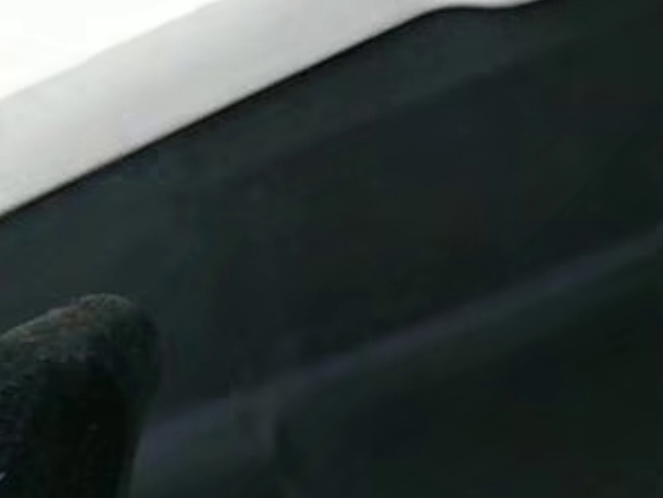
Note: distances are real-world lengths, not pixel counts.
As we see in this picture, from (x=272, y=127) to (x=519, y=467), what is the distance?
4.45 inches

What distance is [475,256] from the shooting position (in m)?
0.211

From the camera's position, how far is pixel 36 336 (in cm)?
8.5

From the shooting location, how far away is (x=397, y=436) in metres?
0.198

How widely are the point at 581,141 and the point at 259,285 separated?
8.9 centimetres

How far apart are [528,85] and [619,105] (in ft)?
0.084

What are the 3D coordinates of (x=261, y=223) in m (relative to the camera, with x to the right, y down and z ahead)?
(-0.017, -0.007, 0.230)

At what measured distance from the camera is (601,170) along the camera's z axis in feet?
0.724

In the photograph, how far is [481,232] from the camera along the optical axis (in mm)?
215

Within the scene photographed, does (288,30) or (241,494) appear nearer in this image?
(241,494)

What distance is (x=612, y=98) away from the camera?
235mm

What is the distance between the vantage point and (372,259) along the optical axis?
0.217 meters

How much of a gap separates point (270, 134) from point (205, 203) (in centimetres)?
2.9

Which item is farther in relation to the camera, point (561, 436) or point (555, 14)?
point (555, 14)

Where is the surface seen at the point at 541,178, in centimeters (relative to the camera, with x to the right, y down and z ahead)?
(5.2, -1.7, 22.2)

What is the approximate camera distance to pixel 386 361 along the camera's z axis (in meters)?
0.198

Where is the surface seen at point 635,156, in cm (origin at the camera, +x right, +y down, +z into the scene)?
(7.6, -2.3, 22.1)

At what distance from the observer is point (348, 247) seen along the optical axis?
220 millimetres

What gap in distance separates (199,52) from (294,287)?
2.78 inches

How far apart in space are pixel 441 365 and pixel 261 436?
4.1 cm
